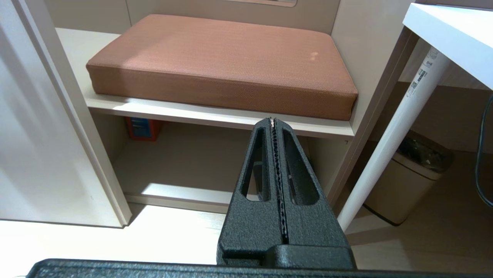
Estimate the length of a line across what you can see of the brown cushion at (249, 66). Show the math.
True size ≈ 67.1 cm
Edges: (100, 50), (351, 78)
Apparent size = √((351 - 100)² + (78 - 50)²) = 253 px
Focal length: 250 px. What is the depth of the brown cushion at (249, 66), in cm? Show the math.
Depth = focal length × true size / apparent size = 250 × 67.1 / 253 = 66.3 cm
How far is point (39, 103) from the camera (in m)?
0.511
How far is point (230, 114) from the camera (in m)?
0.644
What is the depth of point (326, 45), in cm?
80.8
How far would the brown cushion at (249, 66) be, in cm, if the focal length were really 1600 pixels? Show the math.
Depth = focal length × true size / apparent size = 1600 × 67.1 / 253 = 424.3 cm
